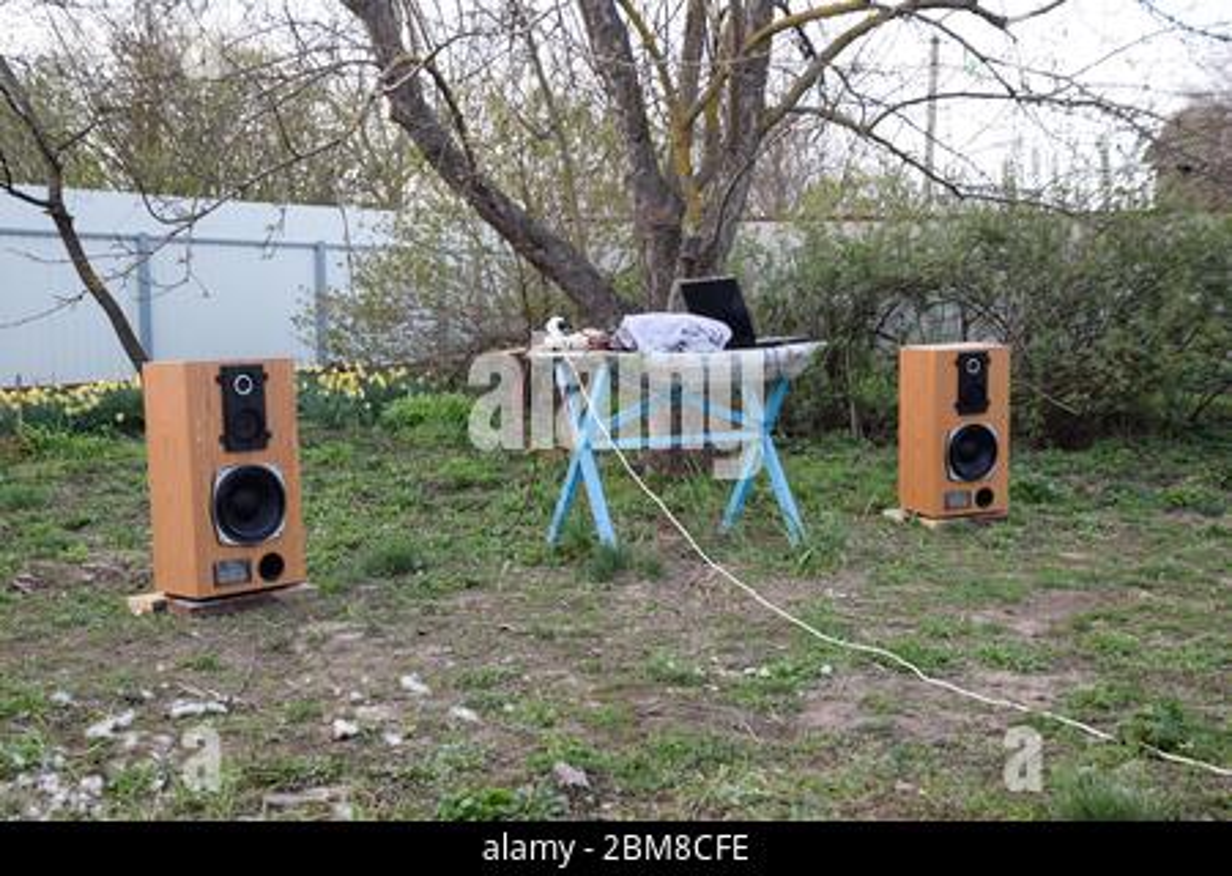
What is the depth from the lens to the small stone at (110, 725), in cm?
342.6
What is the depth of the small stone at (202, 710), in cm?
358.2
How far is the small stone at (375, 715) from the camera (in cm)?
352.9
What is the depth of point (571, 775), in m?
2.98
